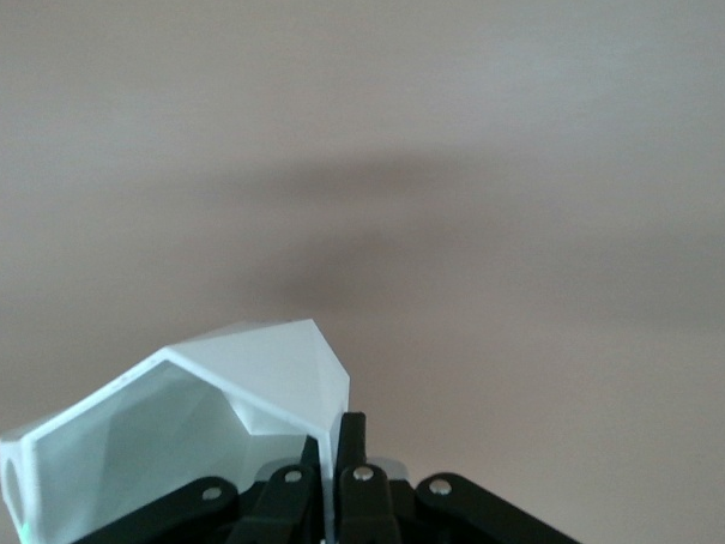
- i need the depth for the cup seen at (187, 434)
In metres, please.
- 0.167 metres
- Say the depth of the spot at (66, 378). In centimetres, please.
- 49.7 centimetres
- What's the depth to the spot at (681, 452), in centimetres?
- 37.4 centimetres
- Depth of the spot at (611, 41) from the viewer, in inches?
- 11.9 inches
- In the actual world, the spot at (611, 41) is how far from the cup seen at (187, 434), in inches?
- 13.4 inches
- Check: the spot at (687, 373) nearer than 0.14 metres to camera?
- nope
